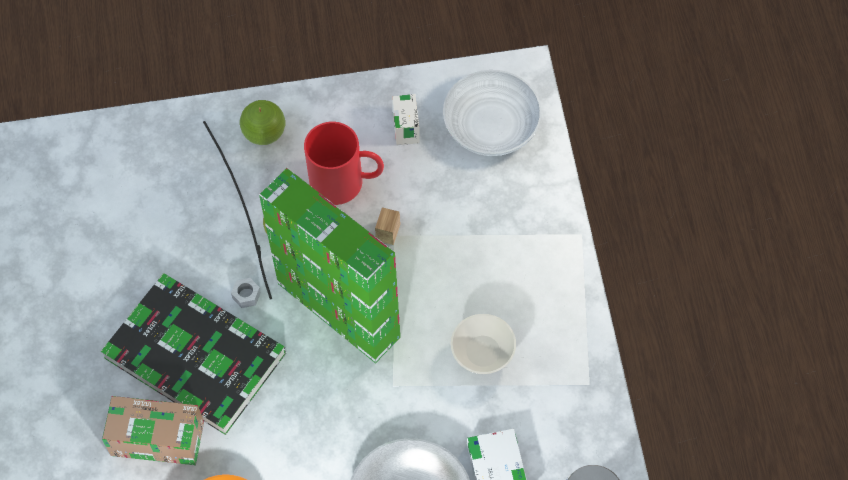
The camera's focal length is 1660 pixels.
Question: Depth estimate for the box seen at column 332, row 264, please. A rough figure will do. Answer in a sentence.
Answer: It's about 230 centimeters away.

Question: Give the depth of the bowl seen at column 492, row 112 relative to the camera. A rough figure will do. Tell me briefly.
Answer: Maybe 269 centimeters.

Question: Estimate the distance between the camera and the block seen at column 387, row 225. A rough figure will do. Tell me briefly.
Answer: 256 centimeters from the camera.

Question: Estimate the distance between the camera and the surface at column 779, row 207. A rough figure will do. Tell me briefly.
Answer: Depth: 337 centimeters.

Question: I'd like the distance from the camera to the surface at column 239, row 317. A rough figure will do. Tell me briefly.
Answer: Maybe 253 centimeters.

